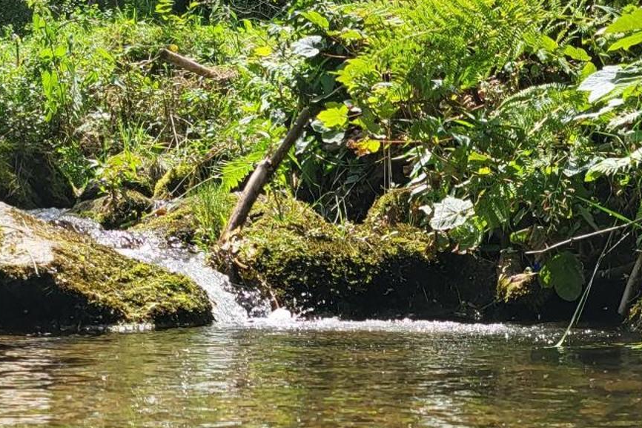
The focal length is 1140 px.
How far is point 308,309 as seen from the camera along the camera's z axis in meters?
6.39

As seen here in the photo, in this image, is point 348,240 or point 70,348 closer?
point 70,348

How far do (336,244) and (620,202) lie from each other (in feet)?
6.29

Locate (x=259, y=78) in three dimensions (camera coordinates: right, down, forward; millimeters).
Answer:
(-414, -913, 7714)

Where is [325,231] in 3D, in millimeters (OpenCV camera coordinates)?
(28, 104, 6739)

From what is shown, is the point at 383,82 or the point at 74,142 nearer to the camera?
the point at 383,82

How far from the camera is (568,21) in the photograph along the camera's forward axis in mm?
4522

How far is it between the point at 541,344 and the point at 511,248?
82cm

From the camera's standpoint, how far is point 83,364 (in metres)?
4.28

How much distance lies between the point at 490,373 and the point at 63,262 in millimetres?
2833

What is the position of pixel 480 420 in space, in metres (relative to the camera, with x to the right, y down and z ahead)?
(0.42, 0.54, 3.00)

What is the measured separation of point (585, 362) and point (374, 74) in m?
1.80

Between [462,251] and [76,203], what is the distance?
5.22m

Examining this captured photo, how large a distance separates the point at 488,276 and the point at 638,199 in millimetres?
1482

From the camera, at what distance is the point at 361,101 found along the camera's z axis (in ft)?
17.6

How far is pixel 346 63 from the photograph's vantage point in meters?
5.53

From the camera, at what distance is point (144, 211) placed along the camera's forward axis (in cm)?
866

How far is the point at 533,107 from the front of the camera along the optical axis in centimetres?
460

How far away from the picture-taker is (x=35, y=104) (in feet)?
32.9

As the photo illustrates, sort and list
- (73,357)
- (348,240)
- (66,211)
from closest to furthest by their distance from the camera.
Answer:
(73,357)
(348,240)
(66,211)

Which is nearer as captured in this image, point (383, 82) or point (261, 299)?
point (383, 82)

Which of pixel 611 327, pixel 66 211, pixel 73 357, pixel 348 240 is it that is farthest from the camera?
pixel 66 211

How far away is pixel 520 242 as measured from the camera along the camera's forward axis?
5.27m
